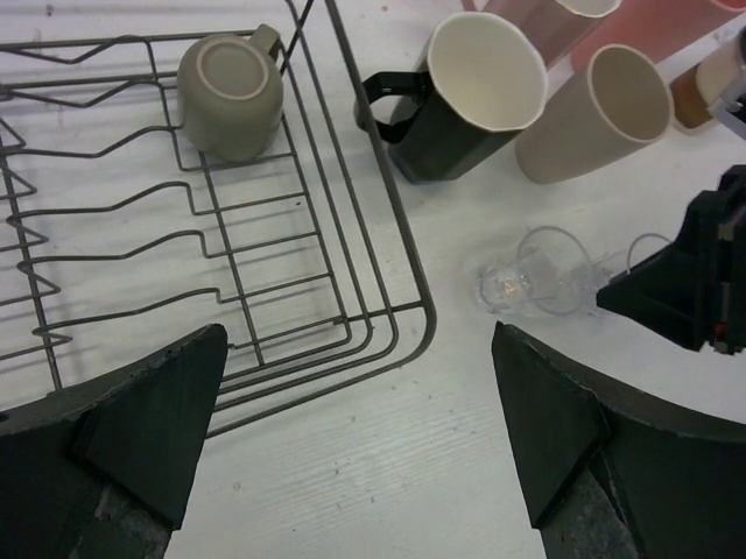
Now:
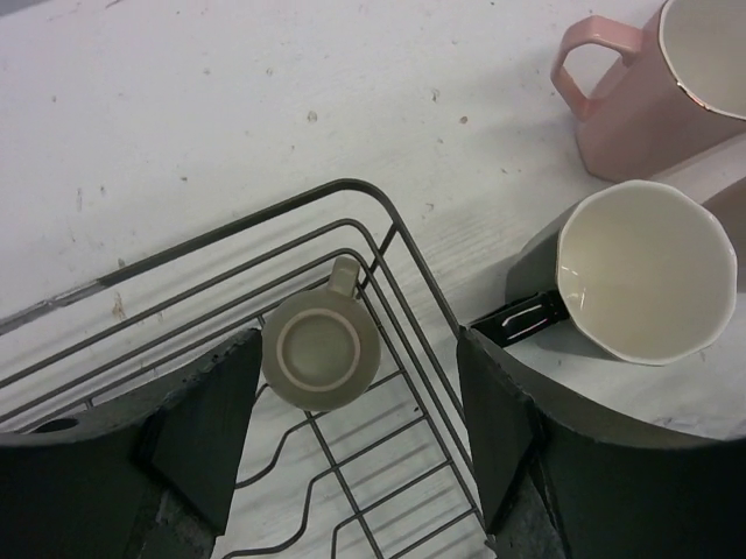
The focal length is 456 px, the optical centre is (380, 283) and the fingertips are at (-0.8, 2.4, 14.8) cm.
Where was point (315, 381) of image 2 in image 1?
[226, 90]
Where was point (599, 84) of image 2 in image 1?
out of view
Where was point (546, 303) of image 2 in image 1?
[417, 81]
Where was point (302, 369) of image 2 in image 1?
[217, 80]
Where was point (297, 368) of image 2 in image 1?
[213, 78]
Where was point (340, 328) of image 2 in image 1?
[255, 62]
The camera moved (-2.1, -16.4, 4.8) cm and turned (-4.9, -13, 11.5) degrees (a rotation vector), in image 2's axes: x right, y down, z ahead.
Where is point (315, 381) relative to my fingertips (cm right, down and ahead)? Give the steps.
Same point in image 1: (226, 90)
Lens distortion: small
Corrected for the turn = (226, 90) rotated by (4.9, 13, -11.5) degrees = (293, 80)
Parallax in y = 80 − 381 = -301 px
Pixels from centre = 80 − 283 = -203 px
Depth = (focal length × move down − pixels from centre × move ahead) ÷ parallax = (456 × (-16.4) − (-203) × 4.8) ÷ (-301) = (-7478.4 − (-974.4)) ÷ (-301) = -6504 ÷ (-301) = 21.6 cm
Right of the camera = (x − centre x) × depth ÷ focal length = (315 − 380) × 21.6 ÷ 456 = -3.1 cm
Down from the camera = (y − centre y) × depth ÷ focal length = (381 − 283) × 21.6 ÷ 456 = 4.6 cm
Offset = (right, down, depth) − fingertips = (-3.1, 4.6, 21.6) − (-0.8, 2.4, 14.8) = (-2.3, 2.2, 6.8) cm
Is that point where the fingertips would close? no
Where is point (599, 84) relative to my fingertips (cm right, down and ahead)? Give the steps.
Same point in image 1: out of view, so can't triangulate
Depth ≈ 28.2 cm
Right of the camera ≈ 13.7 cm
Down from the camera ≈ -12.5 cm
Offset = (right, down, depth) − fingertips = (13.7, -12.5, 28.2) − (-0.8, 2.4, 14.8) = (14.5, -14.9, 13.4) cm
Is that point where the fingertips would close? no
